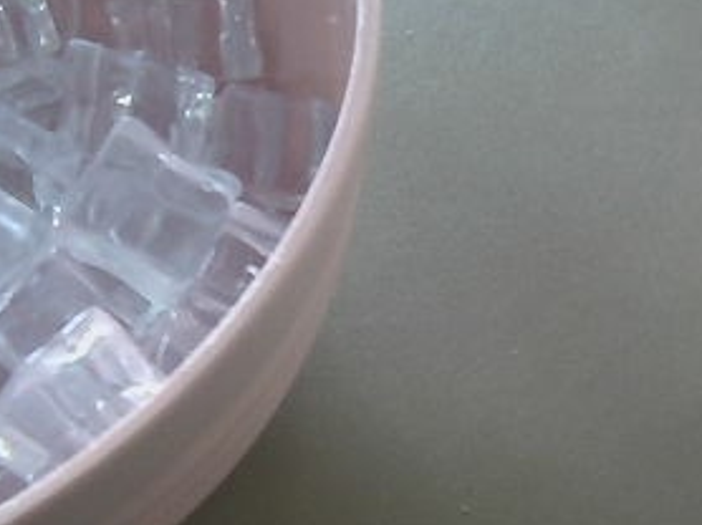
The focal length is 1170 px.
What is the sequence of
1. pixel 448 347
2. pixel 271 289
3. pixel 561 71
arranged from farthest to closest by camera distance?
1. pixel 561 71
2. pixel 448 347
3. pixel 271 289

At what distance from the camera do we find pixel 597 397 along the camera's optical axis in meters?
0.264

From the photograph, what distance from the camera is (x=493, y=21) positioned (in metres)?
0.332

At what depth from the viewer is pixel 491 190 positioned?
300 millimetres

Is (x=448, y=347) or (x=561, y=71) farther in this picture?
(x=561, y=71)

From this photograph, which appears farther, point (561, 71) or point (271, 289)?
point (561, 71)

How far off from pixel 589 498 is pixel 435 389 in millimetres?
43

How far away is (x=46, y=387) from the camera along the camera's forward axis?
0.203 metres

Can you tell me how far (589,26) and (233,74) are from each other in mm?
124

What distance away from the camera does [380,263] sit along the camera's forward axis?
290 millimetres

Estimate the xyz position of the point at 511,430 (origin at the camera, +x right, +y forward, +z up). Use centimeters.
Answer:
(3.6, 26.1, -3.8)

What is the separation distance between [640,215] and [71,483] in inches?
7.06

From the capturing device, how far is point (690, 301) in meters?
0.276

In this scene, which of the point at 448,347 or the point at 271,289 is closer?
the point at 271,289

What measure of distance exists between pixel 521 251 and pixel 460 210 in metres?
0.019

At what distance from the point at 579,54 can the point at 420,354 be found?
101 mm

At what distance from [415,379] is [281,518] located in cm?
4.5

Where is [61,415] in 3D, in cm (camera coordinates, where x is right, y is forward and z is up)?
(-4.9, 20.0, -2.6)

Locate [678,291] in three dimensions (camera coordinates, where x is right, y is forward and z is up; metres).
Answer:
(0.078, 0.278, -0.007)

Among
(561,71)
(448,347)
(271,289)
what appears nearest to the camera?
(271,289)

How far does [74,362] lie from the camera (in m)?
0.203

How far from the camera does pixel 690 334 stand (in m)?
0.271

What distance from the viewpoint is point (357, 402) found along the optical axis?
0.269 meters
